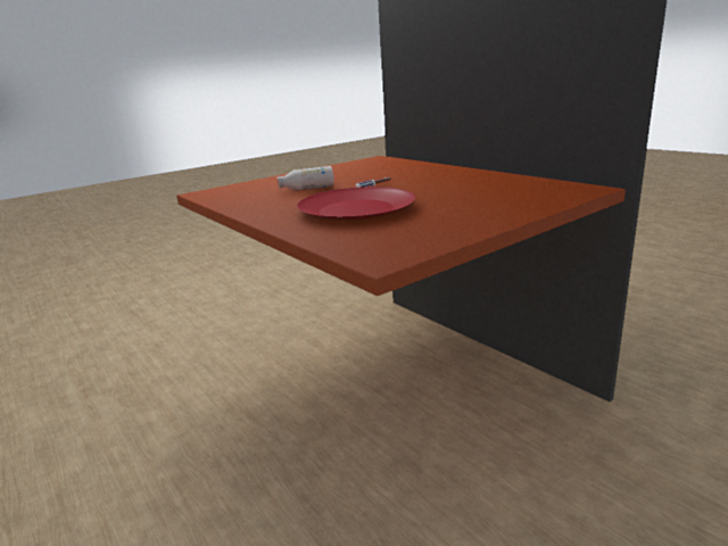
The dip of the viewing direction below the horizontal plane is 22°.
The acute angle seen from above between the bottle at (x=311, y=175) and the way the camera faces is 75°.
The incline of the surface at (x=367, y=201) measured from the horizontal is 2°.
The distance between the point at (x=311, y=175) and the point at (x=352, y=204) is 22.2 cm.
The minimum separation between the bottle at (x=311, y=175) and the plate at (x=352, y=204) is 12.1 cm.
